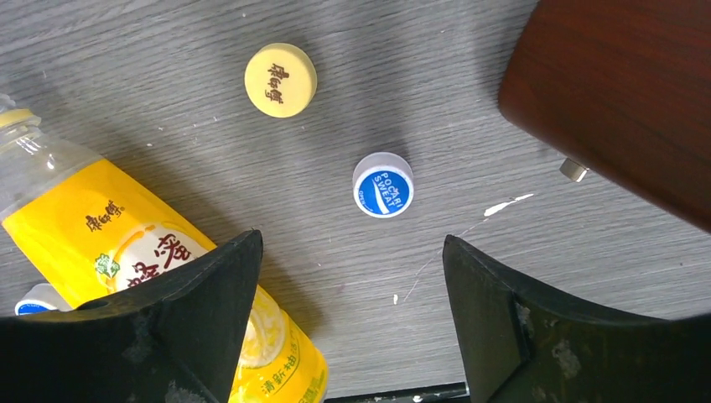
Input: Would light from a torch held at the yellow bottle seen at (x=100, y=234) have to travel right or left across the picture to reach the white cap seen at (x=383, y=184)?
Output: Right
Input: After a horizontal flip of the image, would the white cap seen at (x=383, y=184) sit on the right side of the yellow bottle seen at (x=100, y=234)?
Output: No
